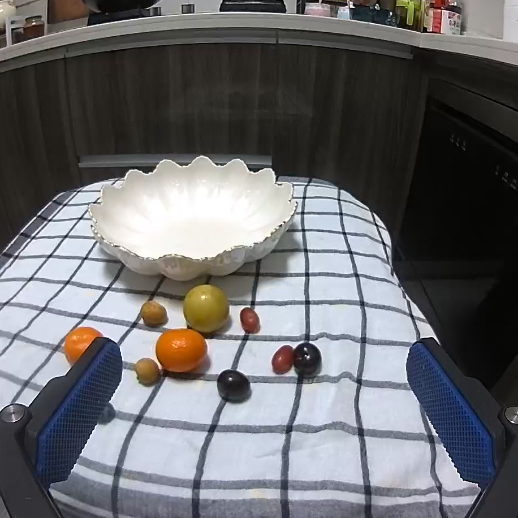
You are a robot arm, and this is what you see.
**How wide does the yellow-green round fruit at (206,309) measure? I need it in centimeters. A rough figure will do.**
5 cm

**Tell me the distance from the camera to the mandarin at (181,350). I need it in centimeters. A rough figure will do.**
28 cm

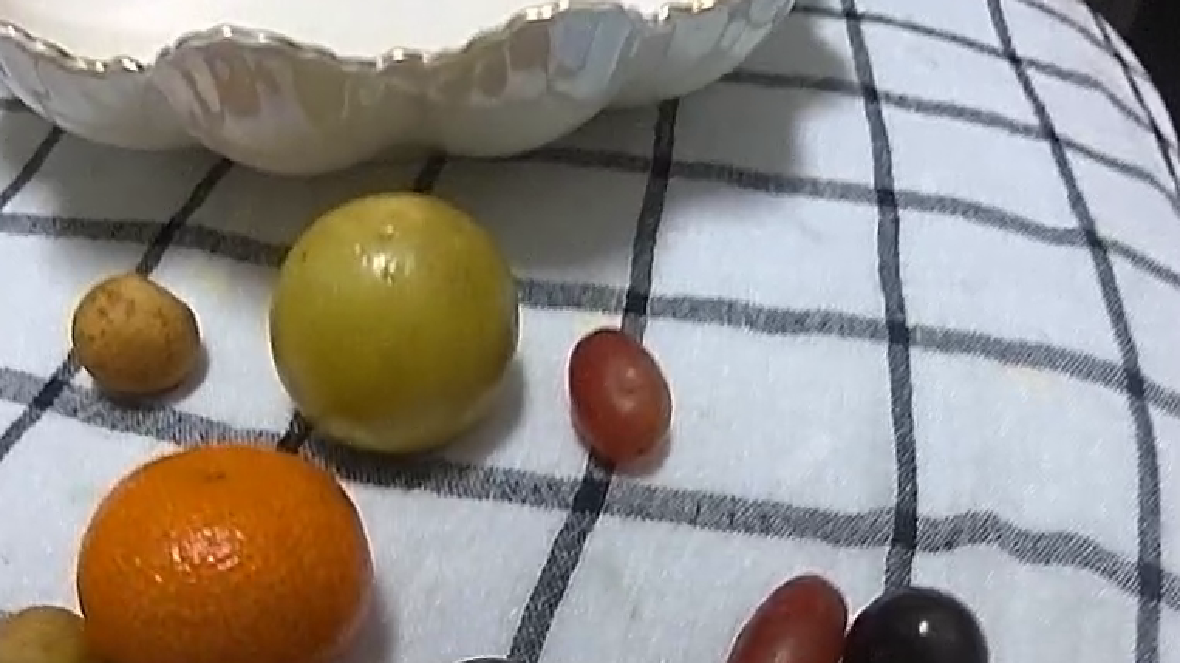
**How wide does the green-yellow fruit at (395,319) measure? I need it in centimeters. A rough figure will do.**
5 cm

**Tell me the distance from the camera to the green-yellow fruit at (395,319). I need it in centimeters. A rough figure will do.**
16 cm

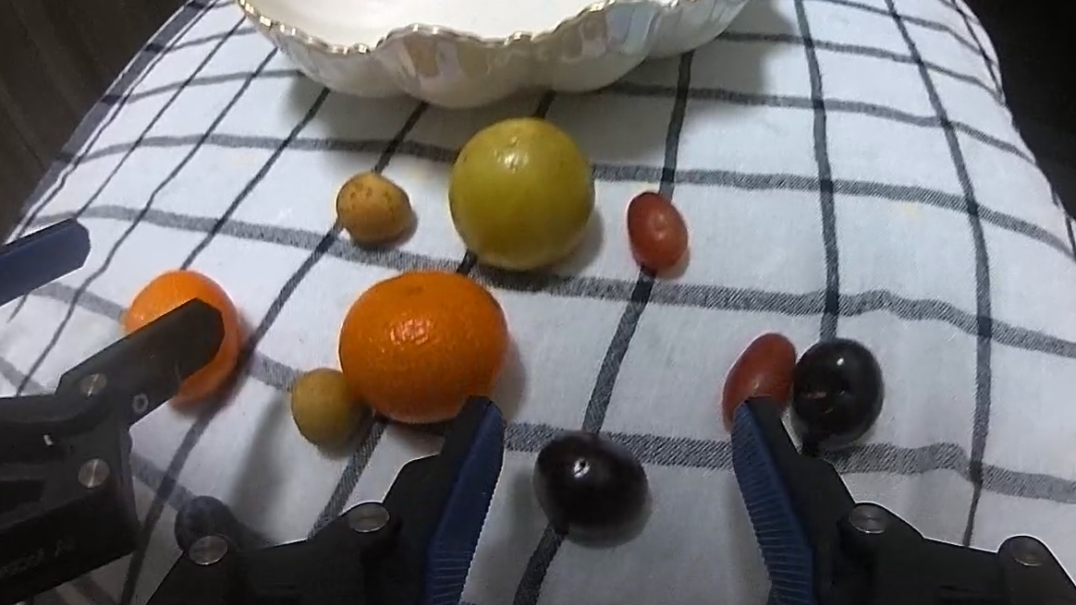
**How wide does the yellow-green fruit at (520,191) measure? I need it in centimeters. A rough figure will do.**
5 cm

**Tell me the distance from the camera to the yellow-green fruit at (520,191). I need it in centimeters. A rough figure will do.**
16 cm

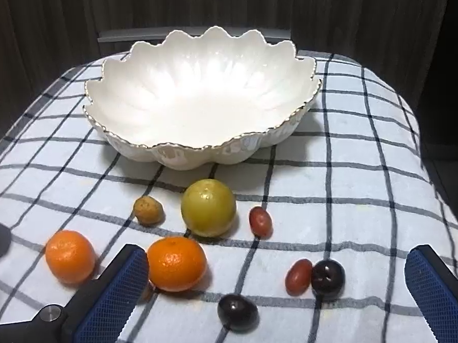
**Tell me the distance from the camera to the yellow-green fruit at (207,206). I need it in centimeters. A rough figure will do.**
24 cm

